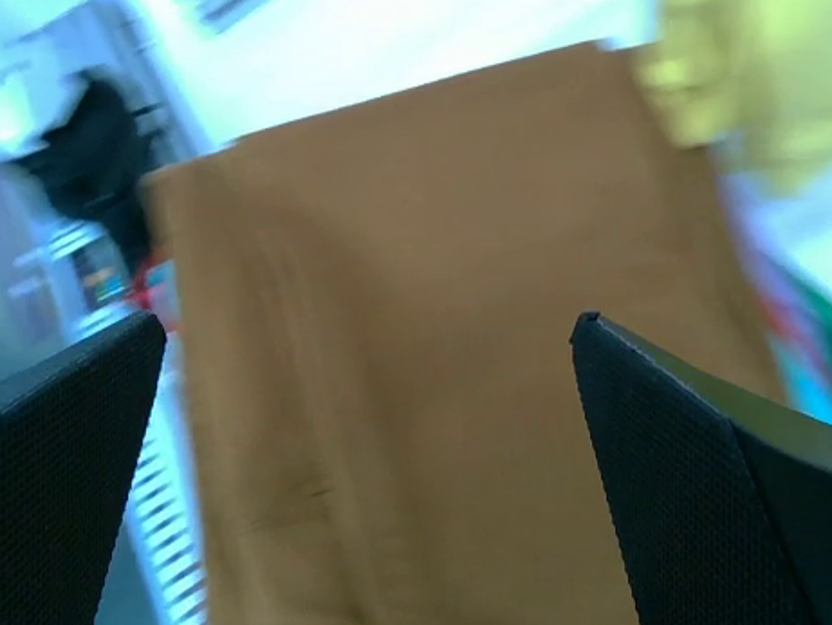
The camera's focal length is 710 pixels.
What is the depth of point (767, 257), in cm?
35.1
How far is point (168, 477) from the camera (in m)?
0.451
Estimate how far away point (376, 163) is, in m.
0.328
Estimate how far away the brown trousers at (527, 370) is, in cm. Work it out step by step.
Real size ≈ 24.4 cm
Edges: (191, 420), (764, 335)
Size in the image = √((764 - 191)² + (420 - 335)²) = 579 px
Depth = focal length × real size / size in the image = 710 × 24.4 / 579 = 29.9 cm
